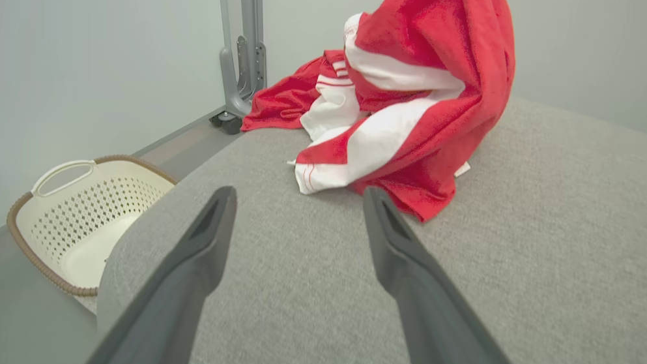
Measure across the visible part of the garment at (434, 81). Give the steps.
Physical size ≈ 18.6 cm
Edge pixels: (300, 191), (510, 20)
Apparent size = √((510 − 300)² + (191 − 20)²) = 271 px
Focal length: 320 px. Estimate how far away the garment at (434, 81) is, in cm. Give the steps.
Distance = focal length × physical size / apparent size = 320 × 18.6 / 271 = 22.0 cm
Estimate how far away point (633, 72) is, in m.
0.529
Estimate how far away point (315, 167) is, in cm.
24.7
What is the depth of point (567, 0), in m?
0.523
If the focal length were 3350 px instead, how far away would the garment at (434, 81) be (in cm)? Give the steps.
Distance = focal length × physical size / apparent size = 3350 × 18.6 / 271 = 229.9 cm
